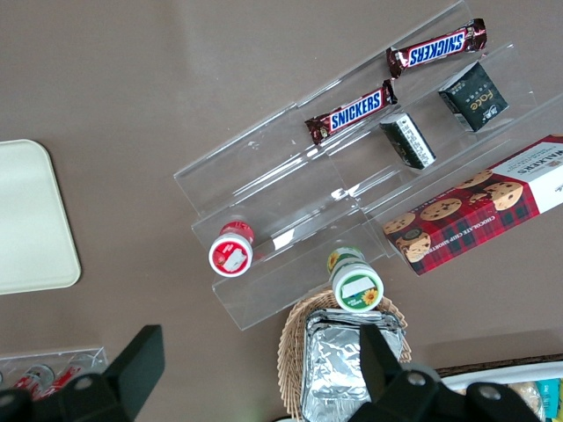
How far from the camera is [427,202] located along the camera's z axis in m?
0.495

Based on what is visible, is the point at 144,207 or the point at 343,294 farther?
the point at 144,207

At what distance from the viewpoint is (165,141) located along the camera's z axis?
558 mm

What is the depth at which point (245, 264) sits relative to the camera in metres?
0.418

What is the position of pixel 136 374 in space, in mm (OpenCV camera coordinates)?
(-51, 56, 119)

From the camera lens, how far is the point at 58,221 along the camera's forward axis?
0.584 metres

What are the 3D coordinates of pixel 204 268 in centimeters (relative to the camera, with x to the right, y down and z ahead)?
(-14.5, 10.6, 61.3)

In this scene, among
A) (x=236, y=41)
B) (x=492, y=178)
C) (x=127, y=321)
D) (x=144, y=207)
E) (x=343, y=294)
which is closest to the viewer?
(x=343, y=294)

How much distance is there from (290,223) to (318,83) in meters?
0.230

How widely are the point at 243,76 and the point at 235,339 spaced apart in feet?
1.514

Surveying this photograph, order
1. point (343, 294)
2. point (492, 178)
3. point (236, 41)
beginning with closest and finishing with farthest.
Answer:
point (343, 294) → point (492, 178) → point (236, 41)

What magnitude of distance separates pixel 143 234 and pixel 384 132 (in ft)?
1.392

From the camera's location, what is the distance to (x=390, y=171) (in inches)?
22.79

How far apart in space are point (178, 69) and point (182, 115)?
2.66 inches

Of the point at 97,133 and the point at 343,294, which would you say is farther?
the point at 97,133

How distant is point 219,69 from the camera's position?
0.538m

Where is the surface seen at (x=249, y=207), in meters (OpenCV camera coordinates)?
(-0.062, -0.002, 0.581)

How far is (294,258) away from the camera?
485mm

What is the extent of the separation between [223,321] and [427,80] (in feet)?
1.740

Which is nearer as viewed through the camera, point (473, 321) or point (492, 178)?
point (492, 178)

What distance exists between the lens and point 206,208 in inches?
22.82

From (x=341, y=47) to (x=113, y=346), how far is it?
0.656 m

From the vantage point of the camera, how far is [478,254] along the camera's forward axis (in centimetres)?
61.1
